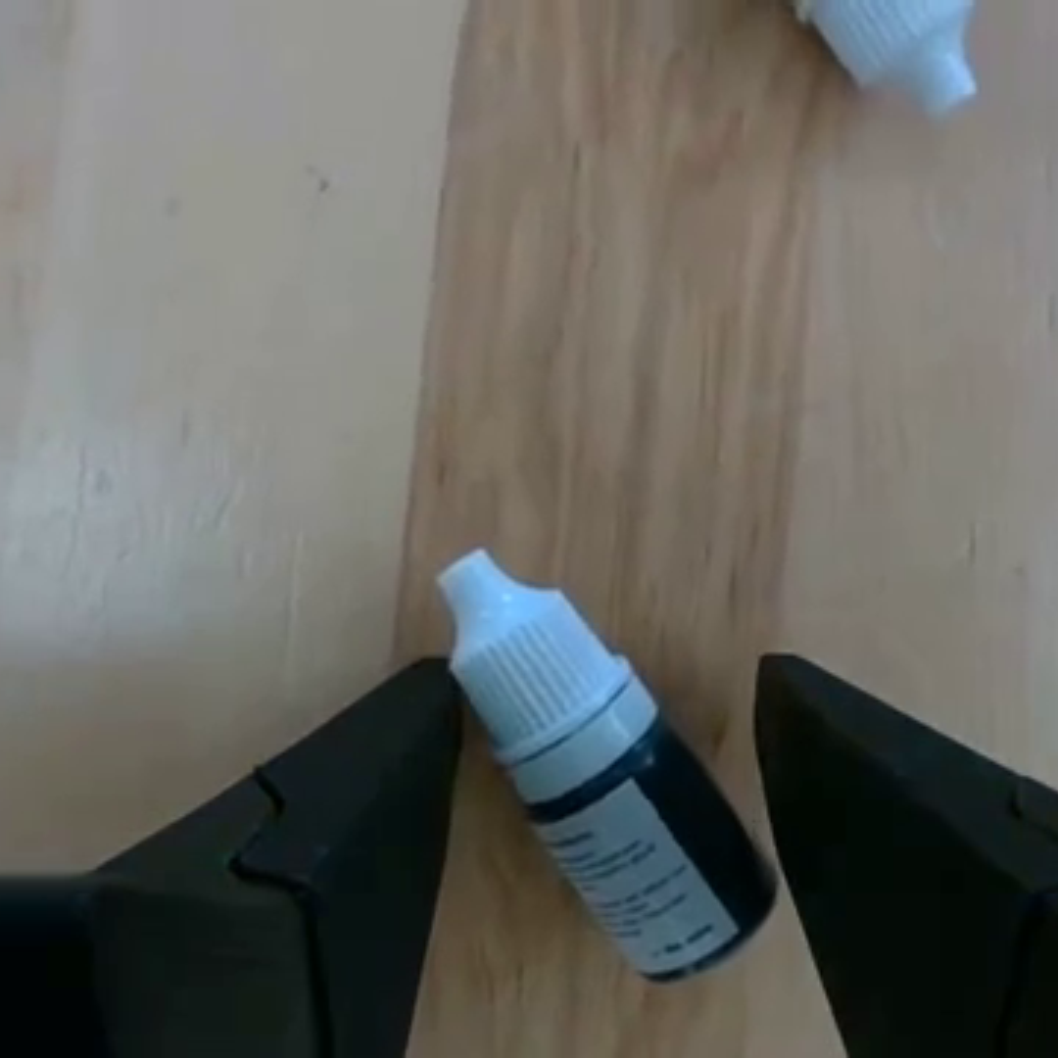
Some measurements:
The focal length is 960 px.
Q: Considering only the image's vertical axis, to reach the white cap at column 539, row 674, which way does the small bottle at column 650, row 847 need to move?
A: Up.
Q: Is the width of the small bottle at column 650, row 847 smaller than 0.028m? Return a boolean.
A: True
